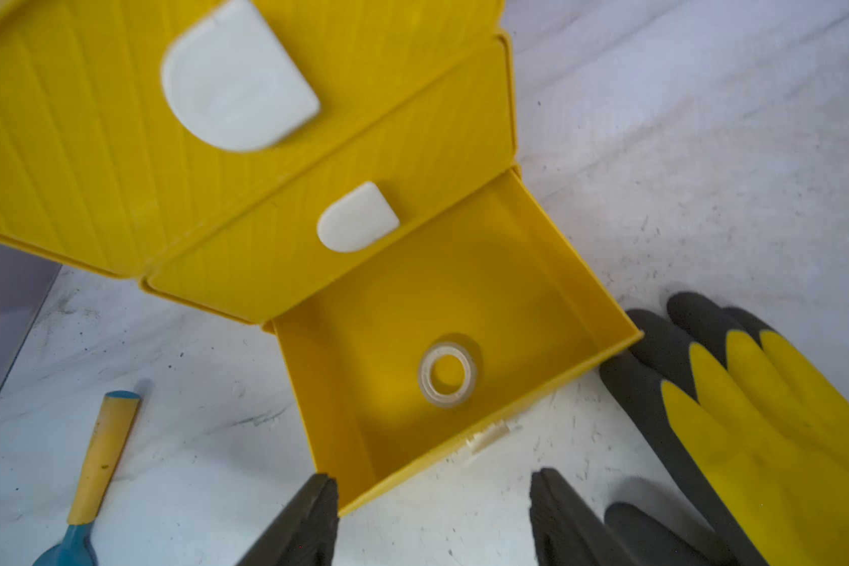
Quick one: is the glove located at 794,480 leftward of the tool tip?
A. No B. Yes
A

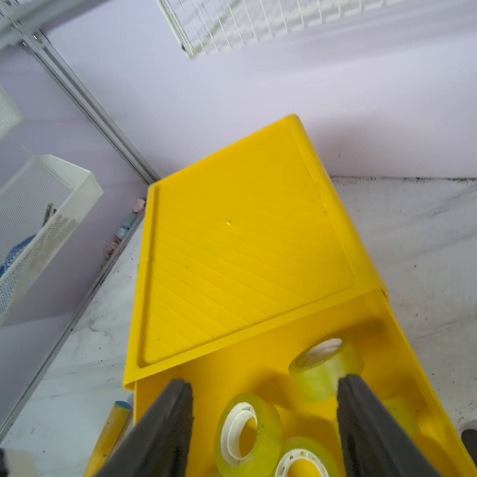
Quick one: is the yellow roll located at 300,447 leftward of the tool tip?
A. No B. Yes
A

